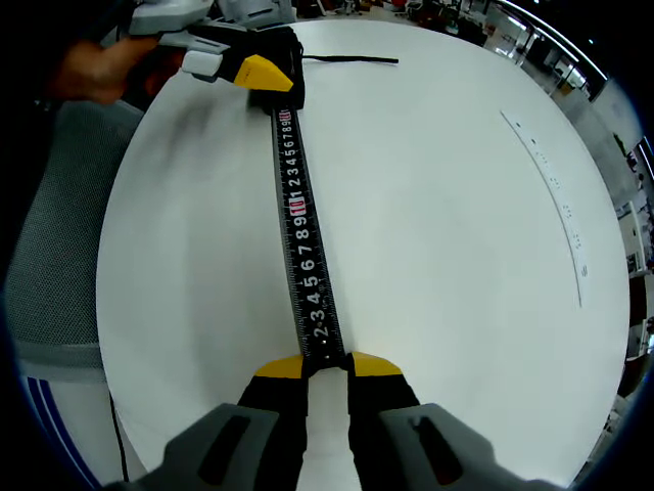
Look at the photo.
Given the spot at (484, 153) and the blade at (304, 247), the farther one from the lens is the spot at (484, 153).
